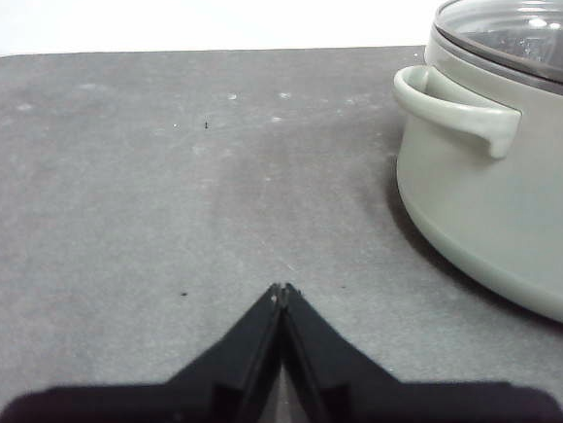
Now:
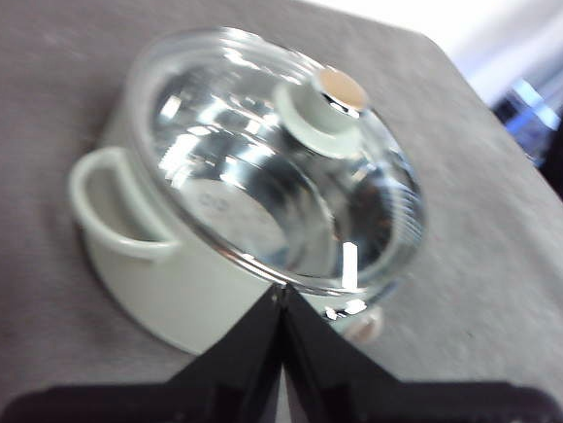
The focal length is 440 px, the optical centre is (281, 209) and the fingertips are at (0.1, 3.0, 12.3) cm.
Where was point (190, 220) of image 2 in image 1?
[532, 73]
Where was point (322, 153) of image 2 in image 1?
out of view
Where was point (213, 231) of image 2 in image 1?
out of view
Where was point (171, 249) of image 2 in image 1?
[511, 120]
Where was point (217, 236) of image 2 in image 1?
out of view
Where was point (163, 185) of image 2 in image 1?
[489, 53]
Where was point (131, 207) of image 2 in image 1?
[454, 94]
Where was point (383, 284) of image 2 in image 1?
out of view
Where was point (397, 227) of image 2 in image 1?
out of view
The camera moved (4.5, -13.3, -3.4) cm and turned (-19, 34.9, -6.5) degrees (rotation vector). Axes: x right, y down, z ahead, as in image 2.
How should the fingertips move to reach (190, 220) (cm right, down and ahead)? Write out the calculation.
Same point in image 1: (532, 73)
Lens distortion: small
Corrected for the turn = (532, 73) rotated by (19, -34.9, 6.5) degrees = (275, -62)
Disparity in y = -62 - 220 = -282 px
Pixels from centre = -62 - 209 = -271 px
Depth = (focal length * move down - pixels from centre * move ahead) / disparity = (440 * (-13.3) - (-271) * (-3.4)) / (-282) = (-5852 - 921.4) / (-282) = -6773.4 / (-282) = 24.0 cm
Right of the camera = (x - centre x) * depth / focal length = (190 - 281) * 24.0 / 440 = -5.0 cm
Down from the camera = (y - centre y) * depth / focal length = (220 - 209) * 24.0 / 440 = 0.6 cm
From the fingertips = (right, down, depth) - fingertips = (-5.0, 0.6, 24.0) - (0.1, 3.0, 12.3) = (-5.1, -2.4, 11.7) cm
Between the fingers? no
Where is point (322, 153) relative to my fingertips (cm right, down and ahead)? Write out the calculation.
Same point in image 1: out of view, so can't triangulate
Estimated depth ~ 28.6 cm
Right of the camera = (x - centre x) * depth / focal length = (322 - 281) * 28.6 / 440 = 2.7 cm
Down from the camera = (y - centre y) * depth / focal length = (153 - 209) * 28.6 / 440 = -3.6 cm
From the fingertips = (right, down, depth) - fingertips = (2.7, -3.6, 28.6) - (0.1, 3.0, 12.3) = (2.6, -6.6, 16.3) cm
Between the fingers? no
